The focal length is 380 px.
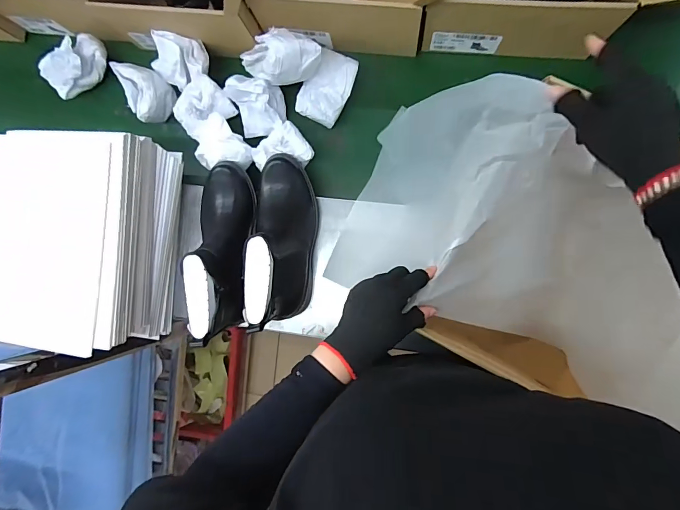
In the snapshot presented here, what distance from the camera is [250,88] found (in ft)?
1.864

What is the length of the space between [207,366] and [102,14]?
3.044ft

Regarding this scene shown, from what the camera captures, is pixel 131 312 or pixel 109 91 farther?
pixel 109 91

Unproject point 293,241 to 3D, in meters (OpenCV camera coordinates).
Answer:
(-0.068, -0.019, 0.546)

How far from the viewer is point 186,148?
71.9 cm

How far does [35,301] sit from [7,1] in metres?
0.540

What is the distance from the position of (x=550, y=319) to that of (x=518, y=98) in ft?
1.024

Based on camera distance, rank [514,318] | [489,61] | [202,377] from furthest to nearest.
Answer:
[202,377]
[489,61]
[514,318]

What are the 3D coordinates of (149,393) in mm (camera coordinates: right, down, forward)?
(-440, 321, 856)

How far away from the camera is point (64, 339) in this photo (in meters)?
0.623

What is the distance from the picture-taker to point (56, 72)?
2.155 ft

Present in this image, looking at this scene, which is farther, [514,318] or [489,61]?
[489,61]

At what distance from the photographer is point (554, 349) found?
55.0 centimetres

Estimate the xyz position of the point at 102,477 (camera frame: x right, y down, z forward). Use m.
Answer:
(-0.479, 0.448, 0.742)

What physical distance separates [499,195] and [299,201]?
27.9 centimetres

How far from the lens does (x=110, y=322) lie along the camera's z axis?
515mm

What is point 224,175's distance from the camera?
58.8 centimetres

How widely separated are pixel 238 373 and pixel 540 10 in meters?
1.187

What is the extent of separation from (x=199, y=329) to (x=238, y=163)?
278 millimetres

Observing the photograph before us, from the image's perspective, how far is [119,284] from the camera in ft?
1.727

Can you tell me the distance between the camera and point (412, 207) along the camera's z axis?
0.578m

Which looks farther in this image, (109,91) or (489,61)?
(109,91)

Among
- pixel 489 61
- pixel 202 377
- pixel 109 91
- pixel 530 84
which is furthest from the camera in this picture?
pixel 202 377
